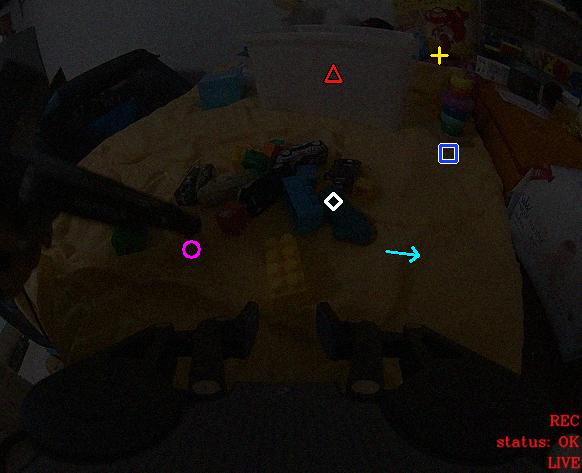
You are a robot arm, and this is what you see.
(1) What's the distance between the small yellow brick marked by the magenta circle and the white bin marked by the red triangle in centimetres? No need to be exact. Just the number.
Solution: 30
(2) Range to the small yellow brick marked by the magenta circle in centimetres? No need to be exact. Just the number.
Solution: 22
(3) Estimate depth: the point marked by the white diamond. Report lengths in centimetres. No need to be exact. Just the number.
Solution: 22
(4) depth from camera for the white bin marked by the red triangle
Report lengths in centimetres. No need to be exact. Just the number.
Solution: 32
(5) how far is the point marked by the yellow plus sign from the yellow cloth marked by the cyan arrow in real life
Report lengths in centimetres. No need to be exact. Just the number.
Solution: 57
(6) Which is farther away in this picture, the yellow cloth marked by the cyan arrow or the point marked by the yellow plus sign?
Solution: point marked by the yellow plus sign
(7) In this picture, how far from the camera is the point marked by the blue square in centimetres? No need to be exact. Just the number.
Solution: 30
